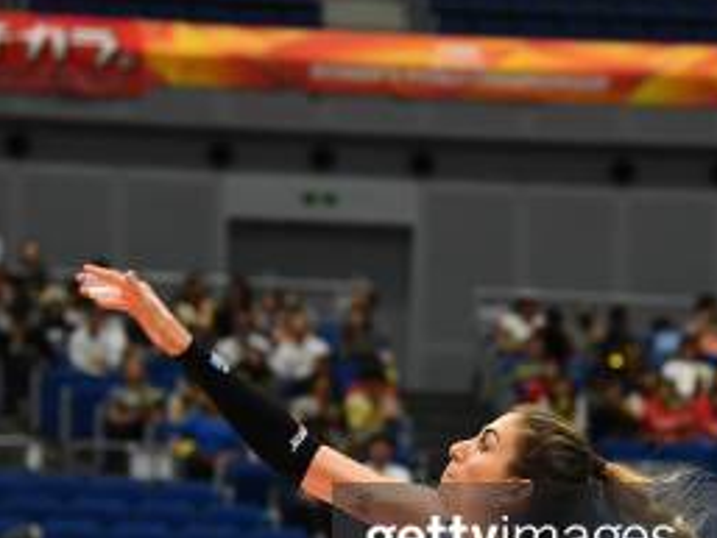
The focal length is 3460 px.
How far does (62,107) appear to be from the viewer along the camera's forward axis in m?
42.1

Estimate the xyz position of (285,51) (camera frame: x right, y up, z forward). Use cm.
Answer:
(-88, 264, 4208)

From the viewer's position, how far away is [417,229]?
43664 mm

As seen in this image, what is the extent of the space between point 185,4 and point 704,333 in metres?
11.3

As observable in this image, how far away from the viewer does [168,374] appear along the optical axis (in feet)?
107

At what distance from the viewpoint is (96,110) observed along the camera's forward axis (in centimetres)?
4216

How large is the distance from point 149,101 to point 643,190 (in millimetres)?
6482

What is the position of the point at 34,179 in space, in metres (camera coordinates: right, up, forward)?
(-3.96, 1.10, 42.34)

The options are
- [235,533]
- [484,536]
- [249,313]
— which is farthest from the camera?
[249,313]

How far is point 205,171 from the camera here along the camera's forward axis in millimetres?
42955

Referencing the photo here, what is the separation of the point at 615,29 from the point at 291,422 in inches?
1417

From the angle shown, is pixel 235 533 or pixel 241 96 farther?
pixel 241 96

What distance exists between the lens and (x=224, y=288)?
37.7 meters

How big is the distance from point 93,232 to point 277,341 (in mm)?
9810

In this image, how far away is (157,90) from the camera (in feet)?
138

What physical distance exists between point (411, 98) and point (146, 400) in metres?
13.2

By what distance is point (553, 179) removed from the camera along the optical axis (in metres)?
44.0

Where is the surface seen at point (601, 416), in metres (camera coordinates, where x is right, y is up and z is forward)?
(2.24, -1.37, 32.20)

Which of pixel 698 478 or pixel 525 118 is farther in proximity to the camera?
pixel 525 118

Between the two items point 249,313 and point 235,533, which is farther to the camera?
point 249,313

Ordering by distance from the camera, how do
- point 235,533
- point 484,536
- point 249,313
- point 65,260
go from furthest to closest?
point 65,260 → point 249,313 → point 235,533 → point 484,536

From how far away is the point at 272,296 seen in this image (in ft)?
114

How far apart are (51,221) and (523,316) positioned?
7.89 metres
